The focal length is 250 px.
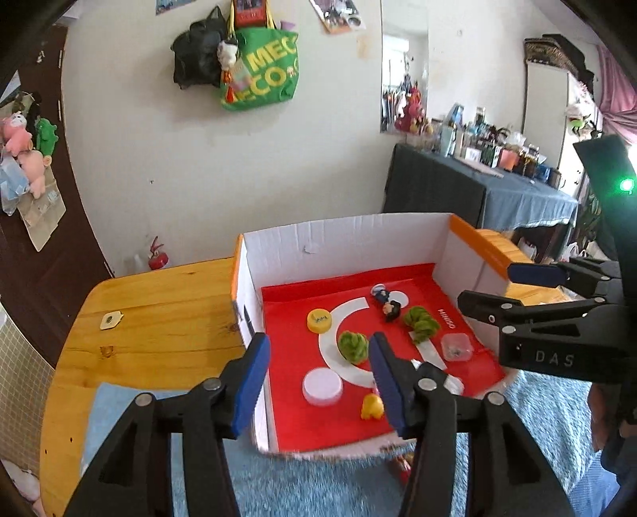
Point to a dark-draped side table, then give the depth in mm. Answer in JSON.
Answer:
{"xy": [478, 191], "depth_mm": 693}

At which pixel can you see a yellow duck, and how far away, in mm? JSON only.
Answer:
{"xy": [372, 407], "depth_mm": 190}

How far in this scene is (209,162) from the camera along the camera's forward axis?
101.0cm

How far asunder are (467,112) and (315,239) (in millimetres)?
1548

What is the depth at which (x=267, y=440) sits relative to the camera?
164mm

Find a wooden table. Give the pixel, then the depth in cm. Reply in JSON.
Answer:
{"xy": [159, 310], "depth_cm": 32.2}

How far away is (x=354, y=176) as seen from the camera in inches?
48.91

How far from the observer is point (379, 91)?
0.959 m

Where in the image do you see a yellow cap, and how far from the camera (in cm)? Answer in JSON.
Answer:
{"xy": [319, 320], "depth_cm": 28.4}

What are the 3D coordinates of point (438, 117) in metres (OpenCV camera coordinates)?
(0.694, -0.920, 1.073)

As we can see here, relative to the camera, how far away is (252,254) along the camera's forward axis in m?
0.276

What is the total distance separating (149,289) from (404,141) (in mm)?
1354

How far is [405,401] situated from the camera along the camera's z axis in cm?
7.0

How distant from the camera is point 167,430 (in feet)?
0.198

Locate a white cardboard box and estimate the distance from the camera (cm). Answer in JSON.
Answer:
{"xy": [342, 247], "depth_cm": 30.1}

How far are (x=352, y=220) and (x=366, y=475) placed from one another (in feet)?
0.887

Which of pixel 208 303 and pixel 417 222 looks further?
pixel 208 303

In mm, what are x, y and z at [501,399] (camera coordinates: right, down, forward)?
(64, 43, 60)

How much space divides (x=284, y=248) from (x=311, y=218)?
3.580 feet

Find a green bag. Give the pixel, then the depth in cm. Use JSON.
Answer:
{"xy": [263, 76], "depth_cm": 71.6}

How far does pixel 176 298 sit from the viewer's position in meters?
0.344

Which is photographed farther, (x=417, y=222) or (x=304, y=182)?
(x=304, y=182)

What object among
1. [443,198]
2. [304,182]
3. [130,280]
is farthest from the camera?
[304,182]
